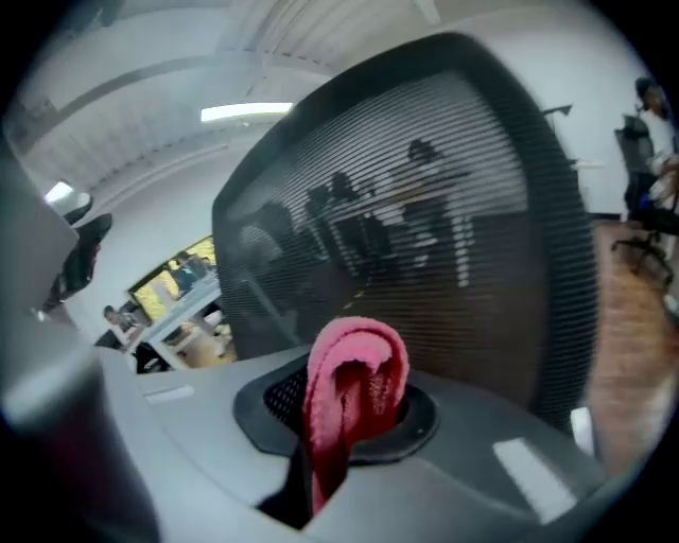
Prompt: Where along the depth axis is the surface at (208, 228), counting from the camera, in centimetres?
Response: Around 229.4 cm.

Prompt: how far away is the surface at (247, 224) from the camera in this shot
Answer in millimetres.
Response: I'd estimate 216 mm.

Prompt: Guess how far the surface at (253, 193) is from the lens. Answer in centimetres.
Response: Maybe 20.5 cm.

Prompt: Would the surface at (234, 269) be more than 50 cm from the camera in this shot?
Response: no

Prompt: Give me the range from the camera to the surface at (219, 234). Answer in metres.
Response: That's 0.259 m.

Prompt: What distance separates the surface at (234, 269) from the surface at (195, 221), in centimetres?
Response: ~308.0 cm

